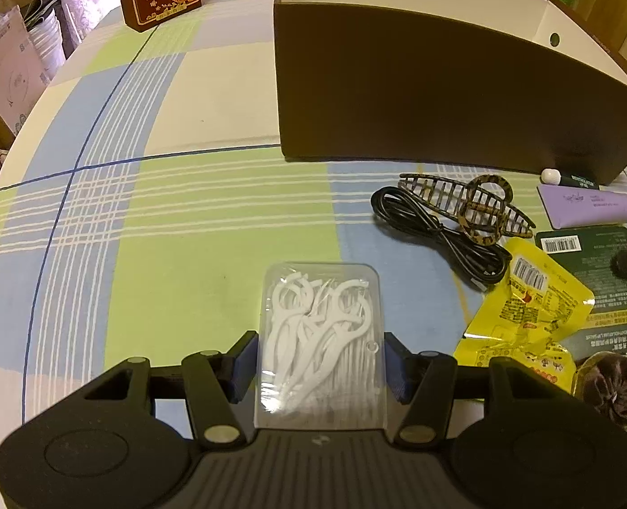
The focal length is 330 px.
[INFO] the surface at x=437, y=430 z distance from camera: 2.4 inches
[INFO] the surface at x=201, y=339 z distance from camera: 6.8 inches
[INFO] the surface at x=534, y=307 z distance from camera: 6.6 inches
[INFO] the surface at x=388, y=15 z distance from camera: 5.3 inches
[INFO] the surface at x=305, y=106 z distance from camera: 7.6 inches
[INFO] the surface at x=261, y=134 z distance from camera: 9.8 inches
